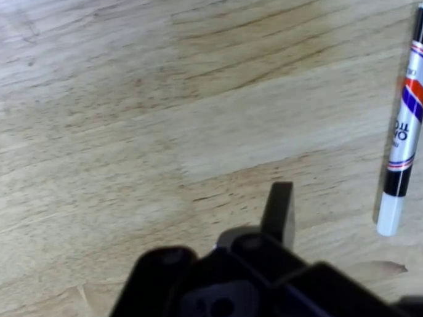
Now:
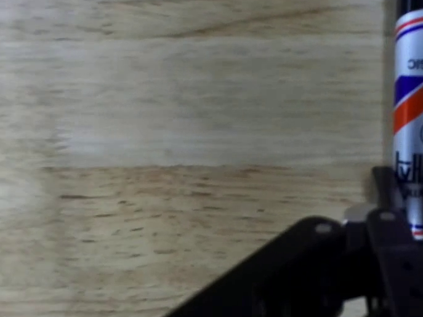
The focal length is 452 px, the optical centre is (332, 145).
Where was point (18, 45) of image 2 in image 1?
[142, 117]
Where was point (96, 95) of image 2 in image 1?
[199, 135]
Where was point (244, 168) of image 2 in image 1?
[300, 155]
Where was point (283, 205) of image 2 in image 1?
[329, 172]
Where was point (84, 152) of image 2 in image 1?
[200, 171]
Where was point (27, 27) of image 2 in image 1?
[145, 105]
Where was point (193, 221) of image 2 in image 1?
hidden
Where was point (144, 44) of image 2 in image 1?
[220, 97]
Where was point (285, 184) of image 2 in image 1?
[327, 159]
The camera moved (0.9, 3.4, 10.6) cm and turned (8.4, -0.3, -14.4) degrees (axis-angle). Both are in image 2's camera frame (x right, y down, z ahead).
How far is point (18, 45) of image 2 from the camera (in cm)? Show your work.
Same point in image 1: (142, 117)
Lens distortion: small
Without the rotation = (142, 117) rotated by (-8.4, 0.3, 14.4) degrees = (150, 137)
Disparity in x = 150 - 18 = 132 px
Pixels from centre = 150 - 332 = -182 px
Depth = (focal length × move right - pixels from centre × move ahead) / disparity = (452 × 0.9 - (-182) × 10.6) / 132 = (406.8 - (-1929.2)) / 132 = 2336 / 132 = 17.7 cm
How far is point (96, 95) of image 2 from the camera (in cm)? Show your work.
Same point in image 1: (199, 135)
Lens distortion: small
Without the rotation = (199, 135) rotated by (-8.4, 0.3, 14.4) degrees = (200, 168)
Disparity in x = 200 - 96 = 104 px
Pixels from centre = 200 - 332 = -132 px
Depth = (focal length × move right - pixels from centre × move ahead) / disparity = (452 × 0.9 - (-132) × 10.6) / 104 = (406.8 - (-1399.2)) / 104 = 1806 / 104 = 17.4 cm
